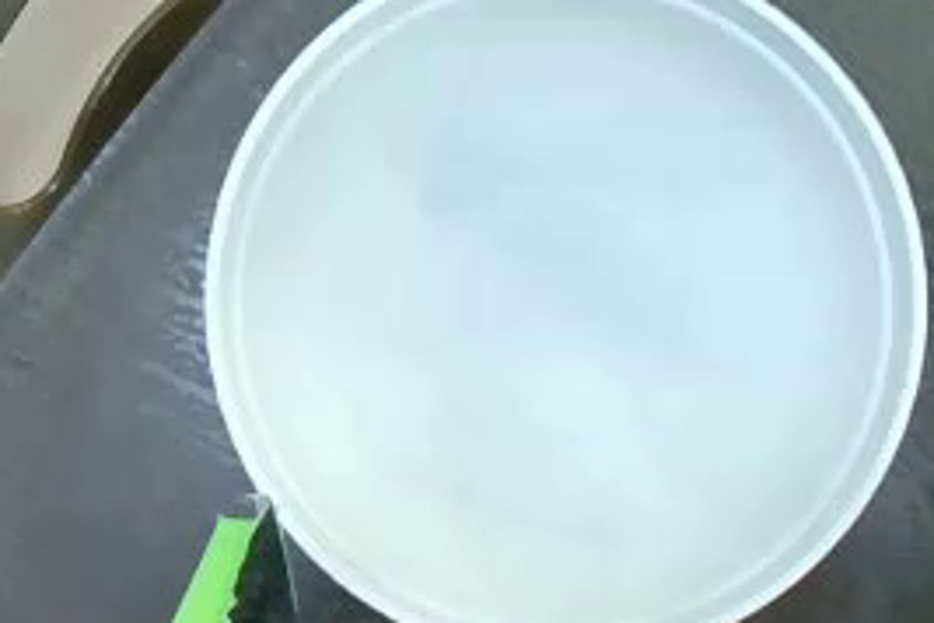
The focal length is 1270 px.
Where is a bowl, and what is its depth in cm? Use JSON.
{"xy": [568, 302], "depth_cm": 23.9}
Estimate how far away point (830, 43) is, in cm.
26.3
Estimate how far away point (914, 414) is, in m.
0.252
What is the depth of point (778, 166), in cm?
21.7
